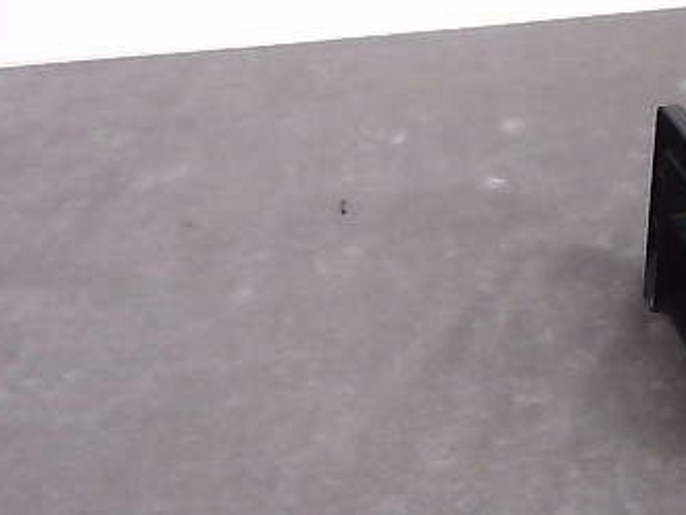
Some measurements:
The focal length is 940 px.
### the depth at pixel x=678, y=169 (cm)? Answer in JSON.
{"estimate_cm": 32.1}

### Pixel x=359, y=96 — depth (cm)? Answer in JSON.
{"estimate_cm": 61.4}

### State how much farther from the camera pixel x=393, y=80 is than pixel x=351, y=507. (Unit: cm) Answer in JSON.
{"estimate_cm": 34.8}

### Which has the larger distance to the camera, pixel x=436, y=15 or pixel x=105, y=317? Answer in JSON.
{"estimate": "pixel x=436, y=15"}

